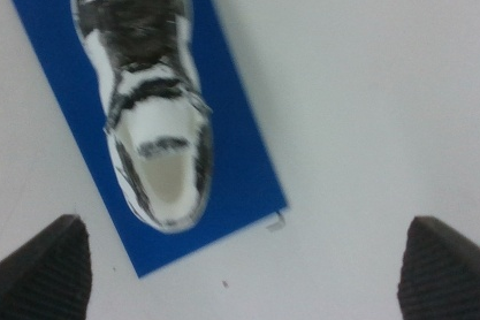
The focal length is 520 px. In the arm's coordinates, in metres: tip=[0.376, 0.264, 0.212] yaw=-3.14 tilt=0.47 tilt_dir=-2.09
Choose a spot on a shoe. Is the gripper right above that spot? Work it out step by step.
Shoe: at (142, 80)
Where the gripper would land: (174, 206)
Offset right in the image ~ -0.014 m
Offset up in the image ~ 0.052 m
Image right, in the arm's axes = (cos(yaw), sin(yaw)) = (cos(-3.14), sin(-3.14)) = (-1.000, -0.002)
Image up, in the arm's axes = (-sin(yaw), cos(yaw)) = (0.002, -1.000)
Move = offset right * image right + offset up * image up = -0.014 * (-1.000, -0.002) + 0.052 * (0.002, -1.000) = (0.014, -0.052) m
Target = tip + move = (0.376, 0.264) + (0.014, -0.052) = (0.390, 0.212) m
Length of the move = sqrt(0.014**2 + (-0.052)**2) = 0.054 m
Lined up (within 0.02 m)? 0.054 >= 0.02, so no
